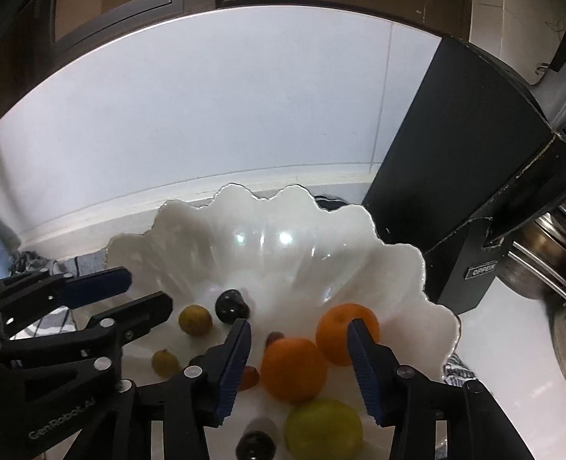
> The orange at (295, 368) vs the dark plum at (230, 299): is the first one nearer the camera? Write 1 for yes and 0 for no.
1
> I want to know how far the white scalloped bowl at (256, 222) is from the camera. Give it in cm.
23.4 cm
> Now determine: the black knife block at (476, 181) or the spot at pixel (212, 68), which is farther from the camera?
the spot at pixel (212, 68)
